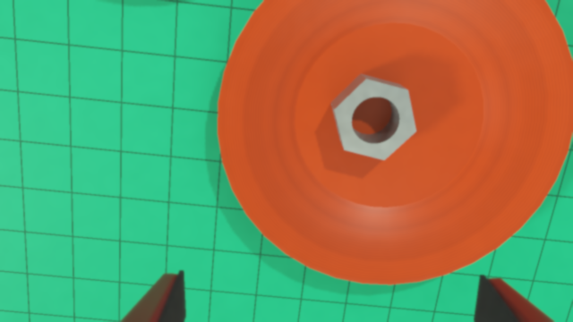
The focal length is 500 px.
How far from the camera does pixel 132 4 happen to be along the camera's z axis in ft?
0.72

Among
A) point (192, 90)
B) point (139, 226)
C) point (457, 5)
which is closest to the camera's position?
point (457, 5)

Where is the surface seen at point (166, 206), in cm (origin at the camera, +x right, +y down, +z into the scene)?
(-6.0, 2.2, 24.9)

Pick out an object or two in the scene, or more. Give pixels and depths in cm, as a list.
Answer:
- plate (441, 175): 24.0 cm
- nut (389, 132): 22.2 cm

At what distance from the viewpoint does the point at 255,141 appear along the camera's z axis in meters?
0.23

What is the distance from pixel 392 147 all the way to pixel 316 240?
0.190 feet

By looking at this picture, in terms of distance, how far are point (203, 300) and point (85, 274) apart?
6.3 centimetres

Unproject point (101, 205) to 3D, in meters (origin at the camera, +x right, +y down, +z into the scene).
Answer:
(-0.092, 0.022, 0.249)

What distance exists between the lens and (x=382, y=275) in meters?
0.24

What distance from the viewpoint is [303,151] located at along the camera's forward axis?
237 millimetres

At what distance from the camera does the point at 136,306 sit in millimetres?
90

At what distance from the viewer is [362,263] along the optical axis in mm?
241

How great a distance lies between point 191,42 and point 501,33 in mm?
135

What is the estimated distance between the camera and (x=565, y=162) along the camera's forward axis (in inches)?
9.56

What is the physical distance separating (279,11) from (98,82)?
91mm

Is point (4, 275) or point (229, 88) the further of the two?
point (4, 275)

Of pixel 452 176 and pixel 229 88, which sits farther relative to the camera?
pixel 452 176

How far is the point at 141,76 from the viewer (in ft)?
0.76
